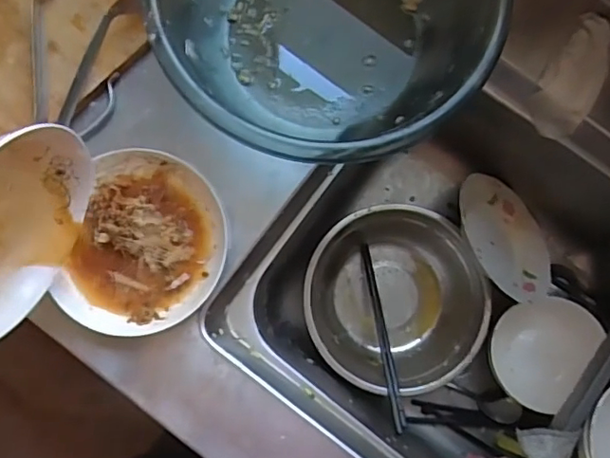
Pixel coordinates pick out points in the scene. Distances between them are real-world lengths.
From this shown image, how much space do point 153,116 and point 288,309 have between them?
32.2 cm

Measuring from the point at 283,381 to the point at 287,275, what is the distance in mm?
206

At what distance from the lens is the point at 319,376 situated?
0.655 metres

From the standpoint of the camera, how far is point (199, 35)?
21.72 inches

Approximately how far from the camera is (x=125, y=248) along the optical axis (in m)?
0.527

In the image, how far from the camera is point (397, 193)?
784 millimetres

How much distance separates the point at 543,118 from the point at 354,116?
8.11 inches

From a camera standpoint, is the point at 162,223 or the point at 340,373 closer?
the point at 162,223

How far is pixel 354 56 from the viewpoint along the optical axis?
0.565 m

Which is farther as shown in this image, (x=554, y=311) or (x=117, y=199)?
(x=554, y=311)

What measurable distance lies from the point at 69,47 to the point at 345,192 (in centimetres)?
36.2

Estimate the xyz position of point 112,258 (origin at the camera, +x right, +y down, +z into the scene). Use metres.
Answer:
(-0.185, 0.028, 0.535)

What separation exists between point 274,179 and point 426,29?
0.218m

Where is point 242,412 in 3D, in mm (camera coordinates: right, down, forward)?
(-60, 175, 534)

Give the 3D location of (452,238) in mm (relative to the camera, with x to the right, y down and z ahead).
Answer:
(192, 12, 727)

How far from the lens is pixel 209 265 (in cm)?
53.2

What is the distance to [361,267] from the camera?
77.1 cm

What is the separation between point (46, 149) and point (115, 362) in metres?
0.226

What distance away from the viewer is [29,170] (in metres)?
0.420

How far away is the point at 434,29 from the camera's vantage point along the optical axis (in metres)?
0.554
